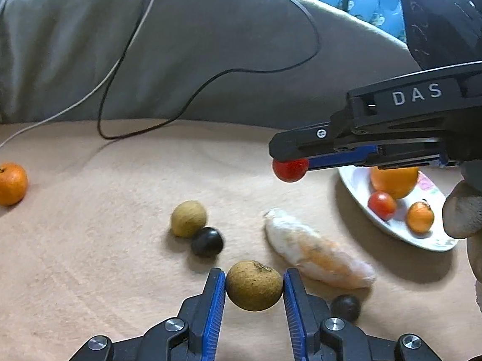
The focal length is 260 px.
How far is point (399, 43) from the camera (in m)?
0.275
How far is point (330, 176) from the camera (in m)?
0.302
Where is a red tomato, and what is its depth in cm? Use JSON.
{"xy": [381, 202], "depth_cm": 24.6}
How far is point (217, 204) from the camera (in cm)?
22.3
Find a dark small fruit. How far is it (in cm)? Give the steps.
Pixel: (207, 242)
Edge pixels: (191, 242), (223, 242)
Span in the image = 223 - 191 = 32 px
True span ≈ 2.2 cm
Depth = focal length × true span / span in the image = 260 × 2.2 / 32 = 17.9 cm
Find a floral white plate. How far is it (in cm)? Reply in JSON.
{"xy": [356, 178], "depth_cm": 29.3}
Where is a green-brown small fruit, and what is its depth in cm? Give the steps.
Pixel: (253, 285)
Edge pixels: (225, 285), (282, 285)
Span in the image = 282 - 225 = 57 px
True span ≈ 2.6 cm
Depth = focal length × true span / span in the image = 260 × 2.6 / 57 = 11.9 cm
